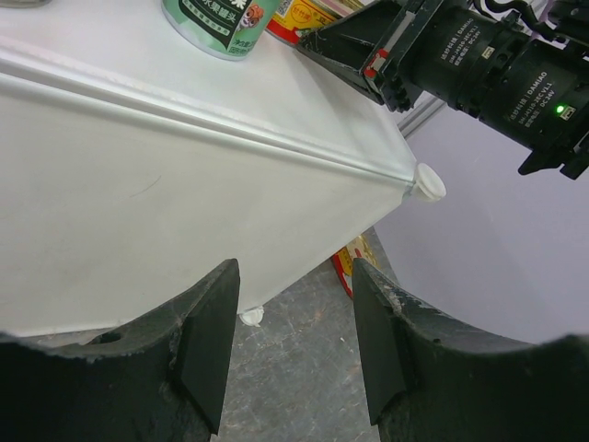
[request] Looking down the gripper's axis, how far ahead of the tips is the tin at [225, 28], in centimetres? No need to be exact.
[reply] ~15 centimetres
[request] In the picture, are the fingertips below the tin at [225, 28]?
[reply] yes
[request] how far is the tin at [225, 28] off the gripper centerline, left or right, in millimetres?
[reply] left 42 millimetres
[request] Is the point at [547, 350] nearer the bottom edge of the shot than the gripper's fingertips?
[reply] yes
